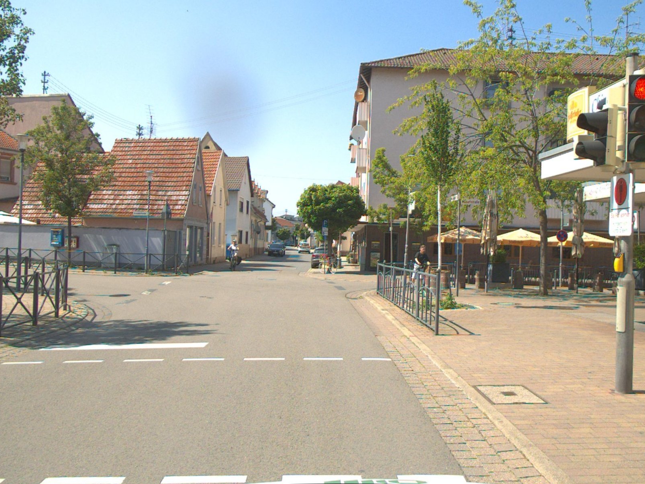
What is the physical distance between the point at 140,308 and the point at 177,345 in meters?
7.01

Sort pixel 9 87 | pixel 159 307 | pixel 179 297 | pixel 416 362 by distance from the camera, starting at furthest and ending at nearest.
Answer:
pixel 179 297
pixel 159 307
pixel 9 87
pixel 416 362

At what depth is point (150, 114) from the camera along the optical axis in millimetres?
42454

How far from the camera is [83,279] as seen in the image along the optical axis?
26.2 meters

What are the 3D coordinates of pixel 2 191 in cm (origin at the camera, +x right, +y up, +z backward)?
(-2271, 342, -4685)

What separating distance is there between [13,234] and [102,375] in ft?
103

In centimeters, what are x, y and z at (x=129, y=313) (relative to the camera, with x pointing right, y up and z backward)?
(-446, -157, -1522)

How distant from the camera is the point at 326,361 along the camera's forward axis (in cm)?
813

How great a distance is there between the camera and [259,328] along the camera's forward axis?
1161 cm

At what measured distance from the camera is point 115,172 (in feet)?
115

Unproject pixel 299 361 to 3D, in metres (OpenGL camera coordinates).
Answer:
(-0.29, -1.42, -8.12)

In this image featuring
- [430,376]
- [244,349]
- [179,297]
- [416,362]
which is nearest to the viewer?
[430,376]

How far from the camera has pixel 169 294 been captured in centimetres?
2018

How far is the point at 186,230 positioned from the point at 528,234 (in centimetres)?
1928

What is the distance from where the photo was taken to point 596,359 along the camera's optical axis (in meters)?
8.13

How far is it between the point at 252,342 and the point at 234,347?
27.8 inches

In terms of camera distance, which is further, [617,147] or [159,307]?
[159,307]

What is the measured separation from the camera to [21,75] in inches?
512

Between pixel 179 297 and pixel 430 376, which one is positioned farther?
pixel 179 297

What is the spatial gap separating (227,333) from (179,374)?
148 inches

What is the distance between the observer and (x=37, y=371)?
25.4 ft

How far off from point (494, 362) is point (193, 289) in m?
15.5

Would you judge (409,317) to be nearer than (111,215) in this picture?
Yes
